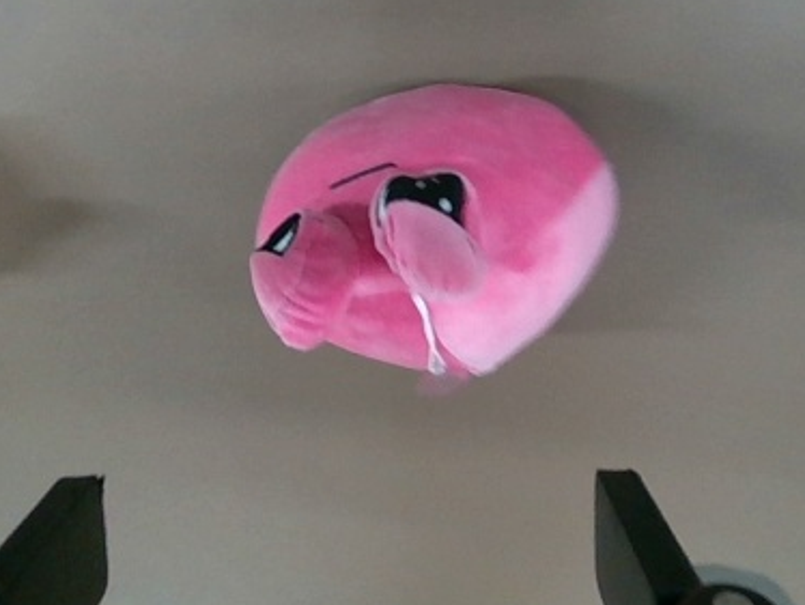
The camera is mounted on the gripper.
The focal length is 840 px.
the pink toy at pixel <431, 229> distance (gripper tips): 15.8 centimetres
